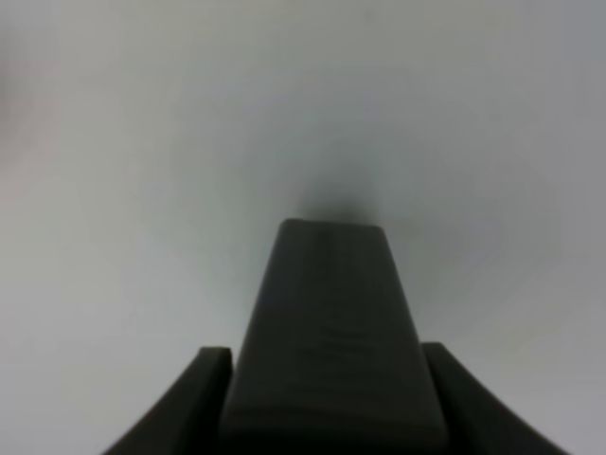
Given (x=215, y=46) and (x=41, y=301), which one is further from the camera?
(x=41, y=301)

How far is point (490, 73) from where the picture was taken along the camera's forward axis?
17.5 cm

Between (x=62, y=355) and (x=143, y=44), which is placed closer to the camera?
(x=143, y=44)

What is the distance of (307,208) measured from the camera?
0.19 meters

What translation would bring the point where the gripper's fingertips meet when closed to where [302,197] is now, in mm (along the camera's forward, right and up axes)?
(67, -4, 42)

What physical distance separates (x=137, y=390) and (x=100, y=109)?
0.328 feet

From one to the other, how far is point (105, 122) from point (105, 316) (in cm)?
6.7

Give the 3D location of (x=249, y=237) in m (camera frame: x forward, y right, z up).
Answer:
(0.191, -0.018, -0.002)

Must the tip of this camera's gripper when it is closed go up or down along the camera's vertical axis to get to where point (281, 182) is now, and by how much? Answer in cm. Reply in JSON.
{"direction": "up", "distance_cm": 4.7}

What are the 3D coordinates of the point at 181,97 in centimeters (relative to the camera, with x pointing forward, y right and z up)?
(17.7, -3.7, 4.2)

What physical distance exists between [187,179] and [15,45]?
6.3 centimetres

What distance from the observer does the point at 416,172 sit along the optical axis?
0.605ft

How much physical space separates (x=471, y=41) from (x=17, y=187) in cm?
14.9

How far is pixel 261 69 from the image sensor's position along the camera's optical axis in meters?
0.17

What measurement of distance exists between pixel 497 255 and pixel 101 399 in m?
0.14

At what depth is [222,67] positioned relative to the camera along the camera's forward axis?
17.5 centimetres

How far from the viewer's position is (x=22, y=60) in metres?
0.17

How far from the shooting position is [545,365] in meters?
0.10

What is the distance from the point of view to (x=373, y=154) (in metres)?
0.18

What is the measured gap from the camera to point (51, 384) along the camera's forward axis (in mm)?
207

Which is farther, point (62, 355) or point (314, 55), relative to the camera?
point (62, 355)

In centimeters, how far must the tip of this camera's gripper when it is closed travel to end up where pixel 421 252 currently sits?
8.4

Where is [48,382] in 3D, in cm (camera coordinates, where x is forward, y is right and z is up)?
(20.7, -9.1, -5.4)

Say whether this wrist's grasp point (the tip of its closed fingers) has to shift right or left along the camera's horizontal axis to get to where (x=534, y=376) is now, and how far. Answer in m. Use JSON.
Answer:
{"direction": "right", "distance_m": 0.039}

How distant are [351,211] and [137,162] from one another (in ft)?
0.23
